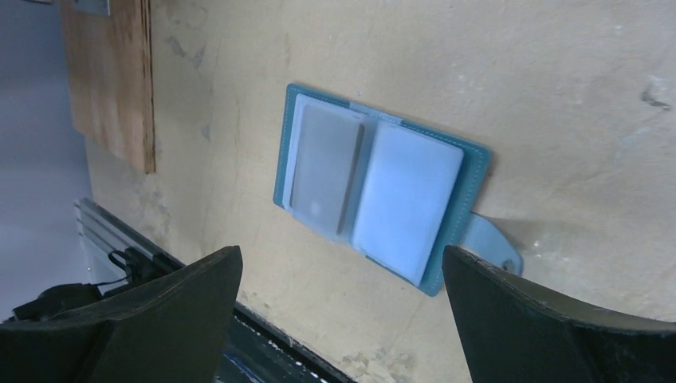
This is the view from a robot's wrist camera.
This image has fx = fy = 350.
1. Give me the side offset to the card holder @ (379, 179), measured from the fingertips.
Right by 2.5 centimeters
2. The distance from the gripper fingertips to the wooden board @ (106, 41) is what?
44.2 centimeters
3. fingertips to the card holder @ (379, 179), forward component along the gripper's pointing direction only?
8.4 centimeters
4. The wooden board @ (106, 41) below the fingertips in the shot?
No
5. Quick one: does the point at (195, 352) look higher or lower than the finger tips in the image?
Lower
